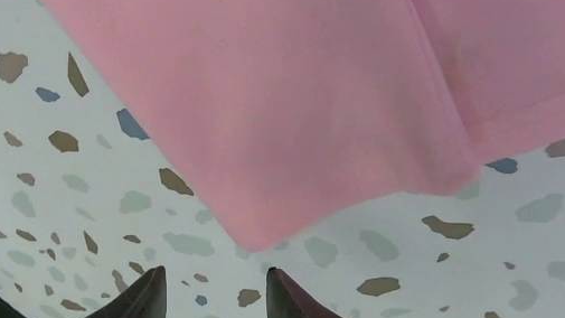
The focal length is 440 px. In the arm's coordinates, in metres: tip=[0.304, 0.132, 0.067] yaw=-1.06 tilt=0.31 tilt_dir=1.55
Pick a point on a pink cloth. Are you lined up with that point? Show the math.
Pink cloth: pixel (308, 83)
Where the gripper would land: (251, 179)
Gap right in the image: about 0.018 m
Gap up in the image: about 0.047 m
Image right, in the arm's axes = (cos(yaw), sin(yaw)) = (cos(-1.06), sin(-1.06)) = (0.489, -0.872)
Image up, in the arm's axes = (-sin(yaw), cos(yaw)) = (0.872, 0.489)
Move = gap right * image right + gap up * image up = 0.018 * (0.489, -0.872) + 0.047 * (0.872, 0.489) = (0.050, 0.007) m
Target = tip + move = (0.304, 0.132) + (0.050, 0.007) = (0.354, 0.139) m
Distance to move = sqrt(0.050^2 + 0.007^2) = 0.050 m
Lined up (within 0.02 m)? 0.050 >= 0.02, so no
